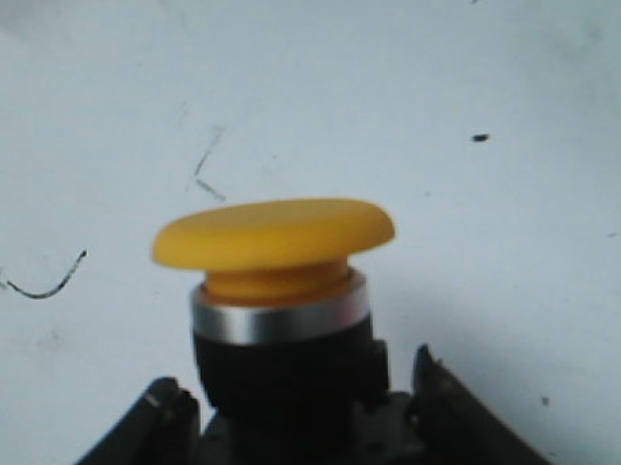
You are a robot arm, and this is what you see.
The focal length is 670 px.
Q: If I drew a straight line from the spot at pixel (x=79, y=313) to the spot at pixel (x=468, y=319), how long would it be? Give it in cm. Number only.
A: 16.8
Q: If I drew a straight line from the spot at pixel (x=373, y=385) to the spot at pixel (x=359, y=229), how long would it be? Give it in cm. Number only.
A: 2.4
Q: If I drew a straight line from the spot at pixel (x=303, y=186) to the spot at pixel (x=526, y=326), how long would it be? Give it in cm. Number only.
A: 10.6
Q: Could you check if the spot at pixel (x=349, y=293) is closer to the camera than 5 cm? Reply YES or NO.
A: NO
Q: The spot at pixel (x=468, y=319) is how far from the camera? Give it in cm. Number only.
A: 26.3
